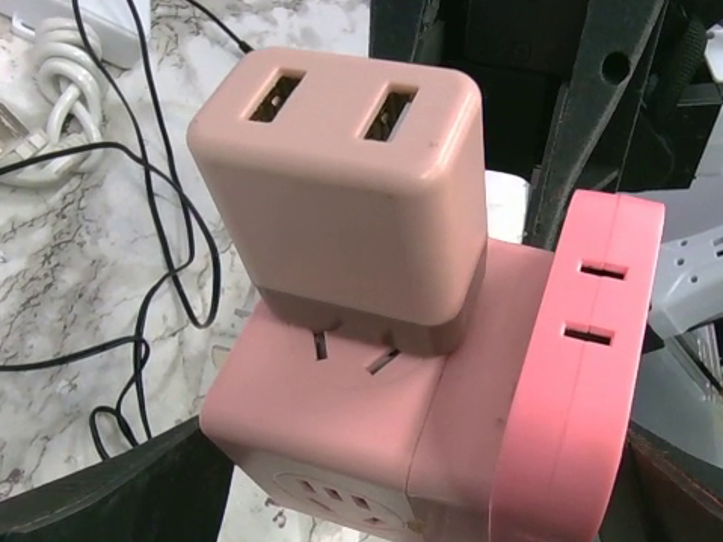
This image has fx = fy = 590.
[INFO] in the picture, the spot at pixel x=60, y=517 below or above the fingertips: Below.
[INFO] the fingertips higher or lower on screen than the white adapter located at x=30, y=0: Lower.
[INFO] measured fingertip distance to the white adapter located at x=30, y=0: 33.8cm.
